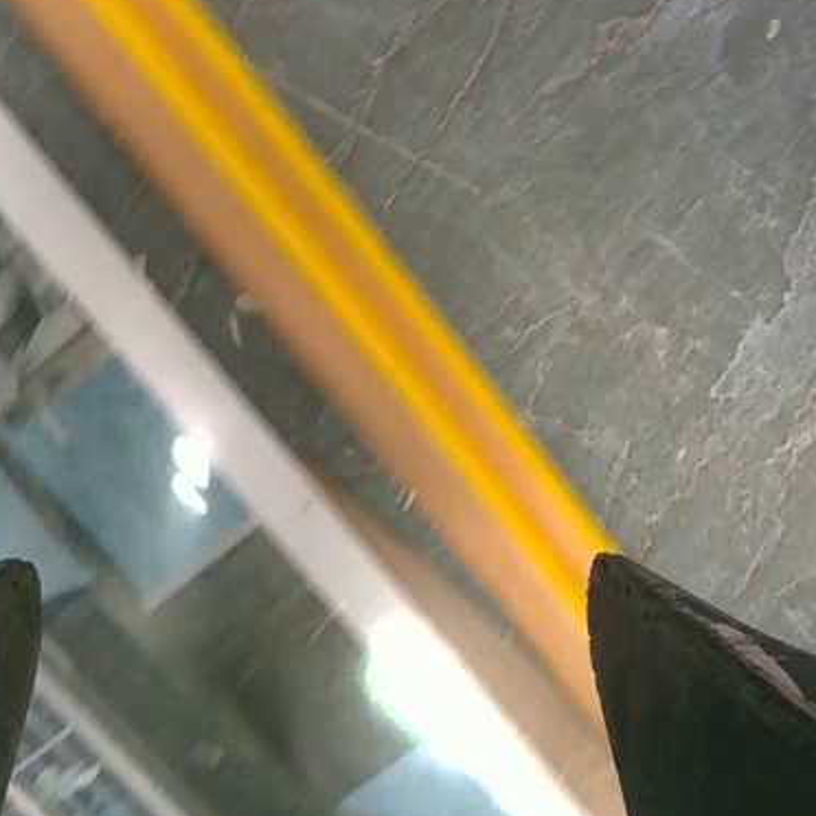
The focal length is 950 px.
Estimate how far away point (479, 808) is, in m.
0.227
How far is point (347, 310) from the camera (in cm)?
20.4
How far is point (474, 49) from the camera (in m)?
0.195
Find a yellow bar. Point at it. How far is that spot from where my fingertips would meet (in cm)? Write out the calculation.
Where the fingertips would meet: at (308, 580), depth: about 14.9 cm
Yellow bar: at (343, 349), depth: about 20.5 cm
Ahead = object depth - fingertip depth = 20.5 - 14.9 = 5.6 cm
Right of the fingertips: about 0.7 cm
Down from the fingertips: about -4.3 cm
Straight-line distance = sqrt(ahead^2 + right^2 + down^2) = sqrt(5.6^2 + 0.7^2 + (-4.3)^2) = 7.1 cm
